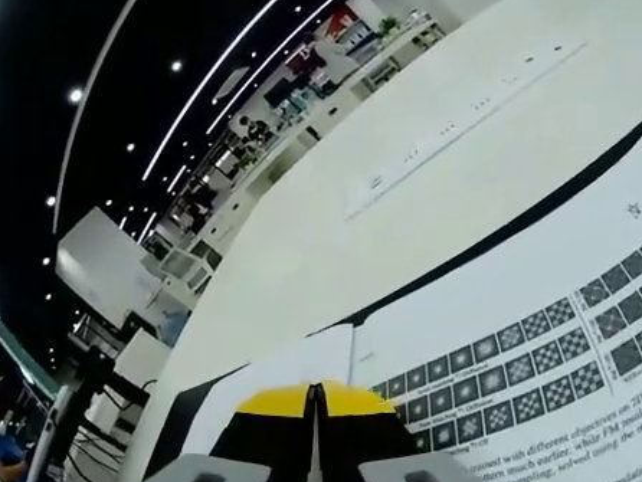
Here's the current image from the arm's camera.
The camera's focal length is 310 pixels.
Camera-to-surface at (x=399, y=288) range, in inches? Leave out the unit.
7
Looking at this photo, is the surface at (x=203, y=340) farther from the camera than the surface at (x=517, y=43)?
Yes.
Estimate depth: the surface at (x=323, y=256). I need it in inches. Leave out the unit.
11
